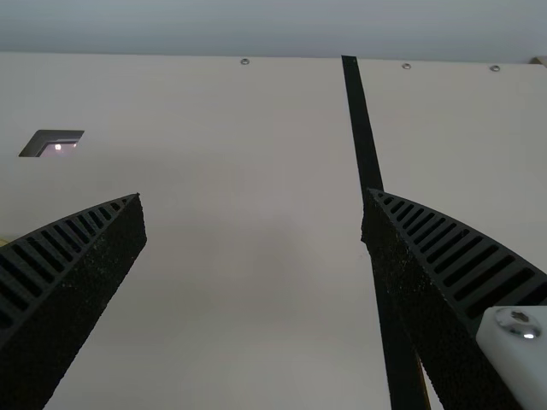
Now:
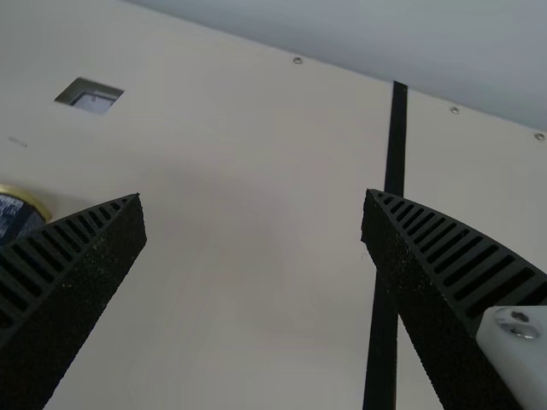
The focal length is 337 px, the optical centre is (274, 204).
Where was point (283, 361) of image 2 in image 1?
[294, 338]
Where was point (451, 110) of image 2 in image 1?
[403, 67]
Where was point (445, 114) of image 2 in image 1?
[398, 73]
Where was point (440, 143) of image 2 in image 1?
[400, 98]
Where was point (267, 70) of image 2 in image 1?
[217, 78]
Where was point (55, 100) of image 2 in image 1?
[20, 156]
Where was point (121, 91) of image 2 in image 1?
[82, 132]
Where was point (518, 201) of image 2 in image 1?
[489, 131]
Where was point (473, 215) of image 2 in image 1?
[448, 155]
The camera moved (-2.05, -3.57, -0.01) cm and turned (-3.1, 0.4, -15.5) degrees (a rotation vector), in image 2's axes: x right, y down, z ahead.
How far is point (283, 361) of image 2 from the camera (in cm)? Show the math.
In image 1: (294, 338)
Lens distortion: small
With the camera's turn undone = (294, 338) rotated by (3.1, -0.4, 15.5) degrees = (258, 318)
Shift in y = 318 - 361 = -43 px
Pixels from centre = 318 - 204 = 114 px
Depth = (focal length × move down - pixels from centre × move ahead) / shift = (337 × (-3.57) - 114 × (-0.01)) / (-43) = (-1203.09 - (-1.14)) / (-43) = -1201.95 / (-43) = 28.0 cm
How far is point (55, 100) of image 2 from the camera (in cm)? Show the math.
In image 1: (20, 156)
Lens distortion: small
With the camera's turn undone = (20, 156) rotated by (3.1, -0.4, 15.5) degrees = (38, 69)
Shift in y = 69 - 100 = -31 px
Pixels from centre = 69 - 204 = -135 px
Depth = (focal length × move down - pixels from centre × move ahead) / shift = (337 × (-3.57) - (-135) × (-0.01)) / (-31) = (-1203.09 - 1.35) / (-31) = -1204.44 / (-31) = 38.9 cm
